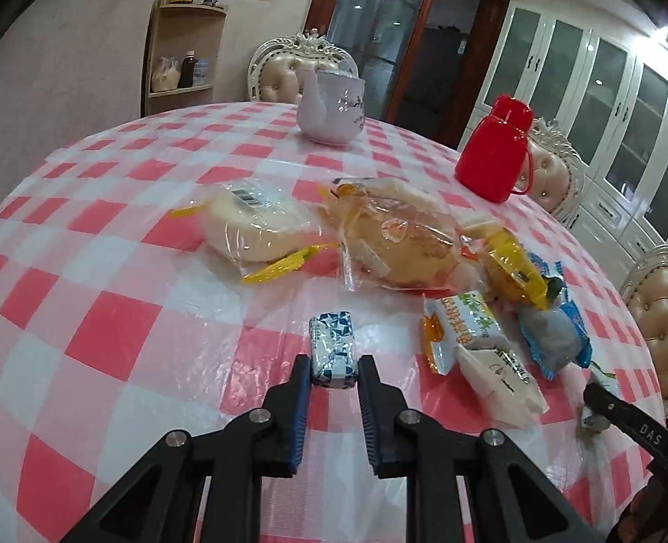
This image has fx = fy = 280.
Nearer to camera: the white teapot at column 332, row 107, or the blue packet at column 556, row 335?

The blue packet

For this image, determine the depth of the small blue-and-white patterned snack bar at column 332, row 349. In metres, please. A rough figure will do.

~0.12 metres

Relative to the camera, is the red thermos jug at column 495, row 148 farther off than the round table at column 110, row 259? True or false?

True

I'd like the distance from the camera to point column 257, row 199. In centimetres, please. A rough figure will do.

~18 centimetres

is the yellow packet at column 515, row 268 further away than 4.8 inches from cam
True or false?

True

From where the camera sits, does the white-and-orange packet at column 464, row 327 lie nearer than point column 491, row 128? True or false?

True

